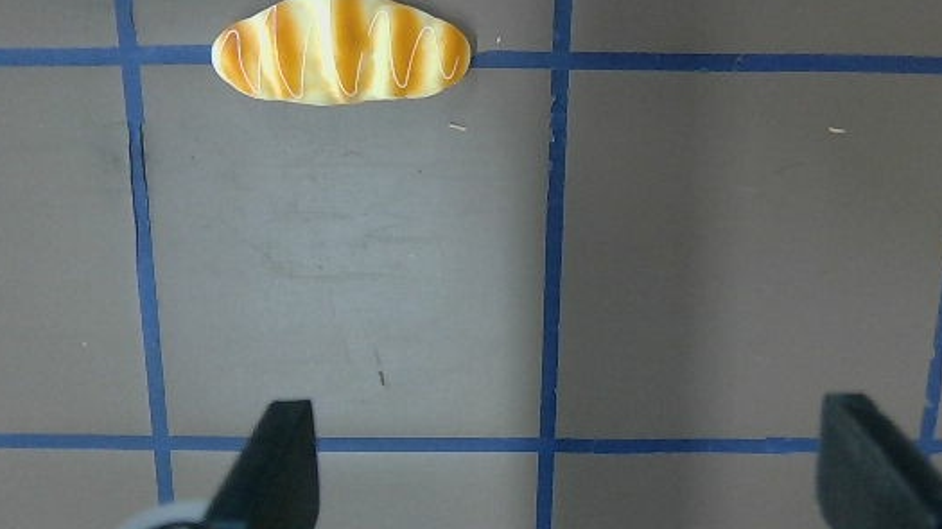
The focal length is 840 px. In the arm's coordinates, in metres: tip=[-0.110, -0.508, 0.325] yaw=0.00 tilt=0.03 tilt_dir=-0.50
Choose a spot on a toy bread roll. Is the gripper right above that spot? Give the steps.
Toy bread roll: pixel (343, 47)
Spot straight below the gripper: (523, 151)
Gap right in the picture ≈ -0.093 m
Gap up in the picture ≈ 0.061 m
Picture right, in the arm's axes = (cos(yaw), sin(yaw)) = (cos(0.00), sin(0.00)) = (1.000, 0.000)
Picture up, in the arm's axes = (-sin(yaw), cos(yaw)) = (0.000, 1.000)
Move = gap right × picture right + gap up × picture up = -0.093 × (1.000, 0.000) + 0.061 × (0.000, 1.000) = (-0.093, 0.061) m
New position = tip + move = (-0.110, -0.508) + (-0.093, 0.061) = (-0.203, -0.447) m
Distance to move = √((-0.093)² + 0.061²) = 0.111 m
Lined up (within 0.02 m)? 0.111 ≥ 0.02, so no
